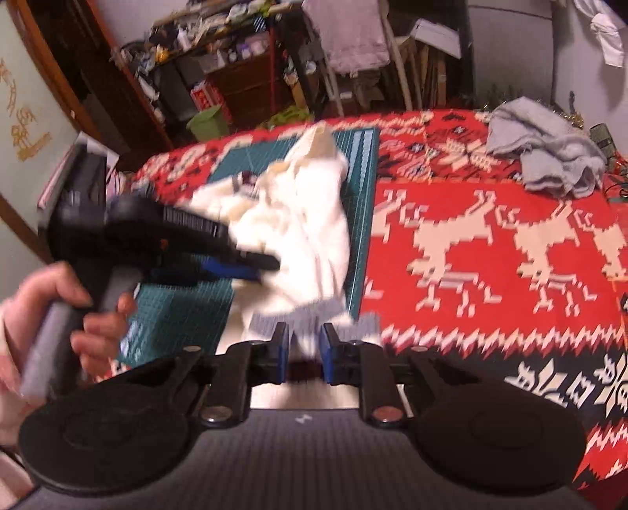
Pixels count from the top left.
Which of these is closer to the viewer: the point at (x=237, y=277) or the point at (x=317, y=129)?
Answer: point at (x=237, y=277)
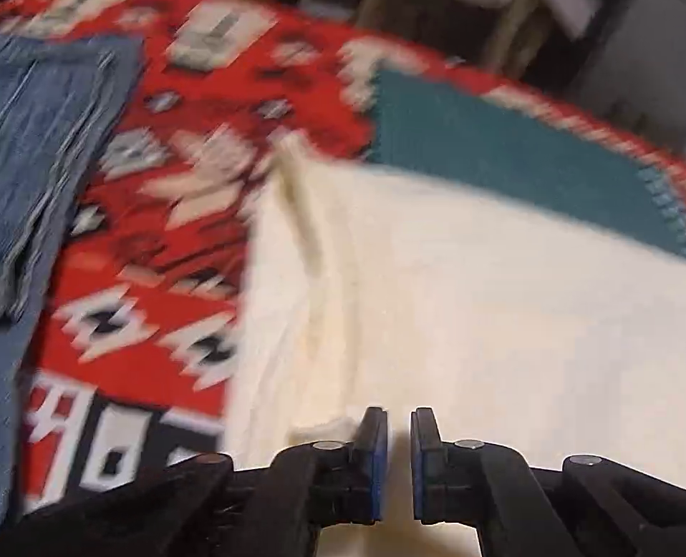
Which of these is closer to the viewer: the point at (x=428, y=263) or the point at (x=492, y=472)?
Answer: point at (x=492, y=472)
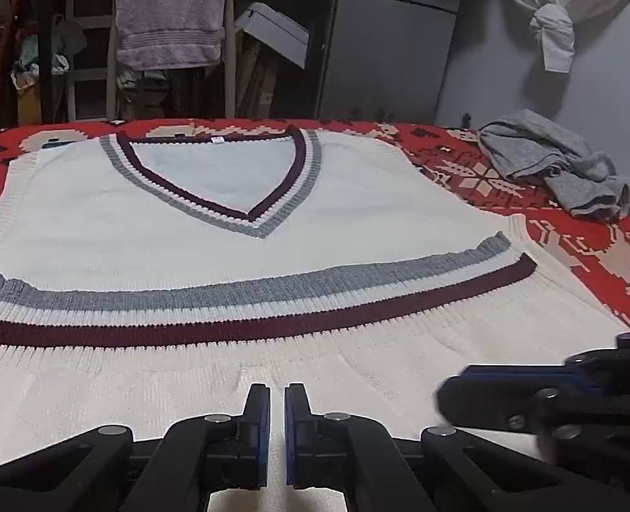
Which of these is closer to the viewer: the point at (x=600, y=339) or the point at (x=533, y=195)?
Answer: point at (x=600, y=339)
